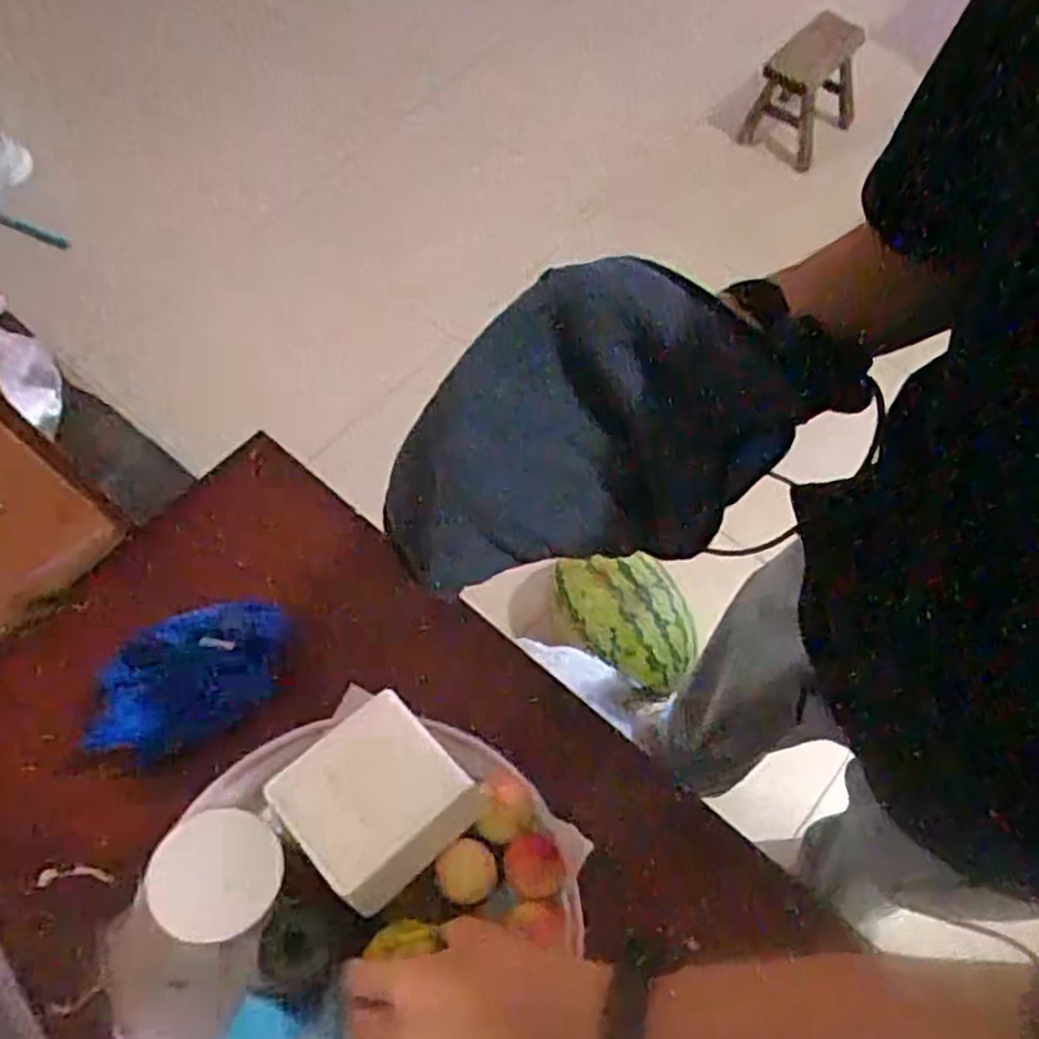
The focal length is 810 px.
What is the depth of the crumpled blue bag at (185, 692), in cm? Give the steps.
Edge pixels: (83, 730), (292, 633)
Actual size: about 19.6 cm
Size in the image = sqrt((292 - 83)^2 + (730 - 633)^2) = 230 px
Depth = focal length * actual size / size in the image = 810 * 19.6 / 230 = 69.0 cm
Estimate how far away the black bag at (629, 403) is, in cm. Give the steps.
Edge pixels: (427, 586), (736, 310)
Actual size: about 21.9 cm
Size in the image = sqrt((736 - 427)^2 + (586 - 310)^2) = 414 px
Depth = focal length * actual size / size in the image = 810 * 21.9 / 414 = 42.8 cm
